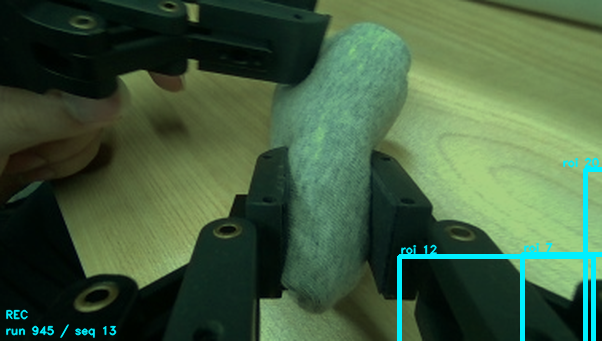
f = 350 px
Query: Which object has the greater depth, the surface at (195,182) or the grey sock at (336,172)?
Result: The surface at (195,182)
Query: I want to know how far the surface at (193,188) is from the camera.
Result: 6.0 inches
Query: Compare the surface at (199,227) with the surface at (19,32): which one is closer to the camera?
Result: The surface at (19,32)
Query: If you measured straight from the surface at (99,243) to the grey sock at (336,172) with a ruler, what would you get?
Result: 4.9 inches
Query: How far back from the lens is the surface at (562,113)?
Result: 4.7 inches
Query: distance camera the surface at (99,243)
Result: 6.0 inches
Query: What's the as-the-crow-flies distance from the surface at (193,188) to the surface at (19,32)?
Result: 3.3 inches
